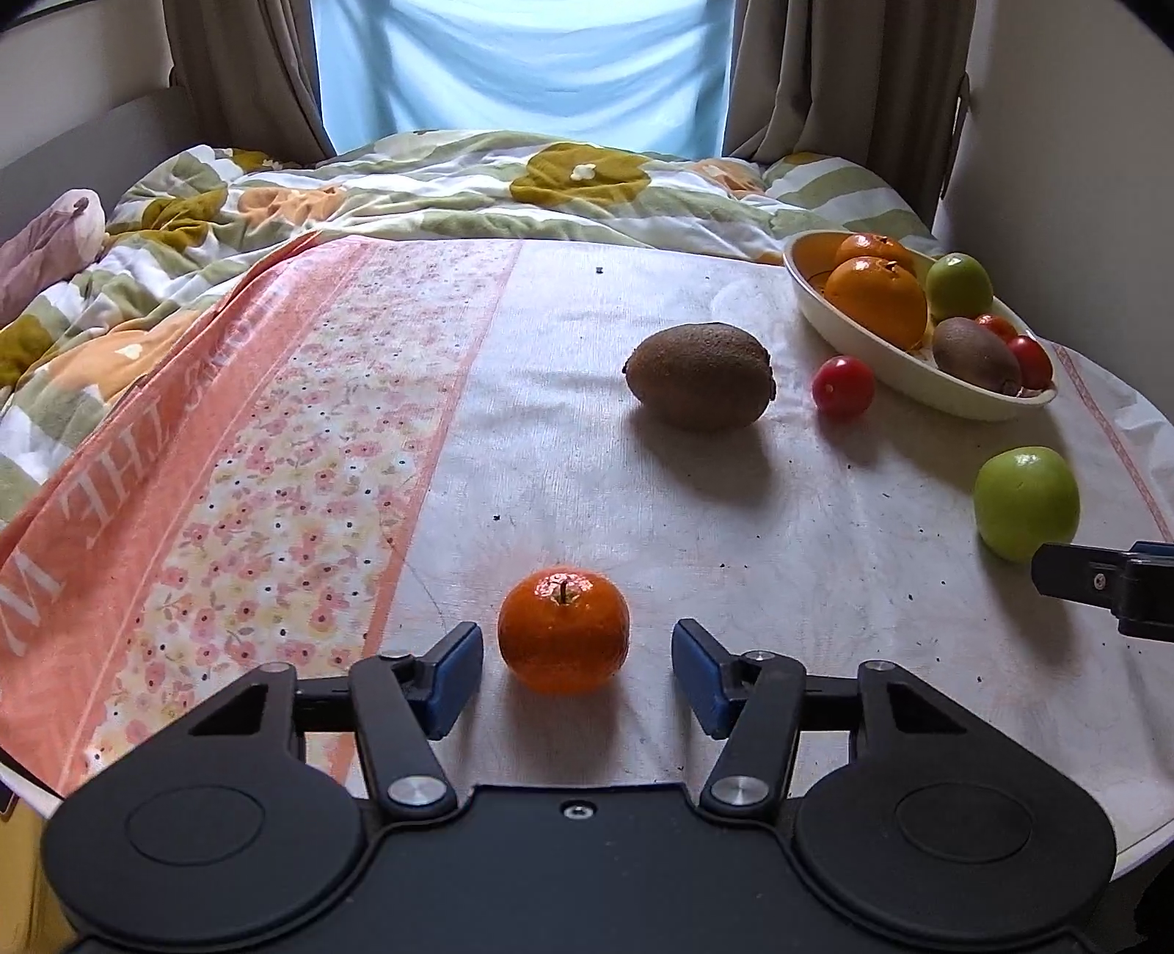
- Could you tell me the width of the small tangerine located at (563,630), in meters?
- 0.036 meters or so.
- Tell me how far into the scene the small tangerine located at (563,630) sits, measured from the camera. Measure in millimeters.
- Maybe 140 millimeters.
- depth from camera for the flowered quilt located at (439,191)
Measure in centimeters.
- The camera is 87.0 centimeters from the flowered quilt located at (439,191).
